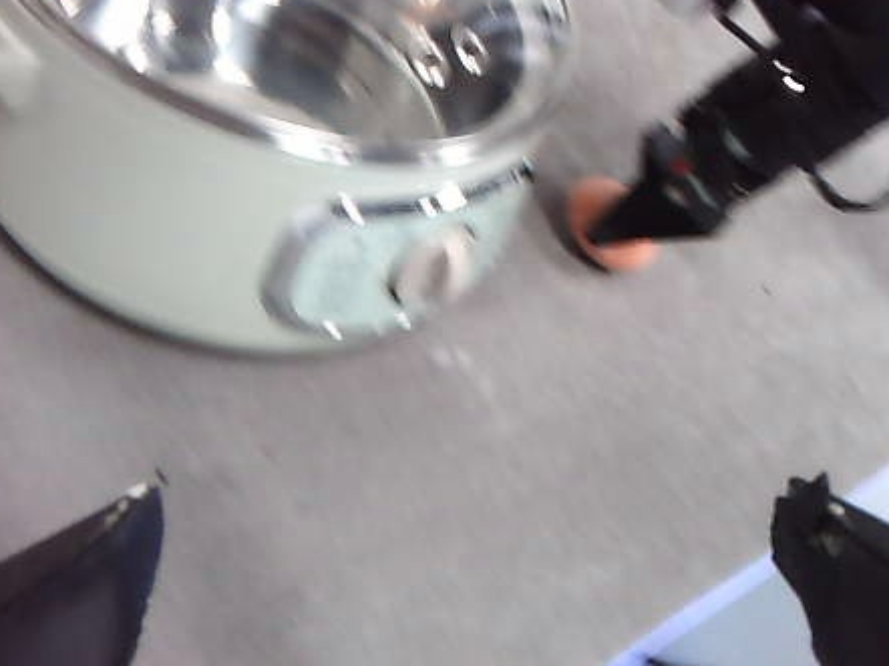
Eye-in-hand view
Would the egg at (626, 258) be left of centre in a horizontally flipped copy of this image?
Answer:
Yes
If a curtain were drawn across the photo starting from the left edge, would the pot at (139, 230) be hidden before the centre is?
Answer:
Yes
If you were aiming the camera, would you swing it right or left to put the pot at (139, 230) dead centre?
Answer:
Left
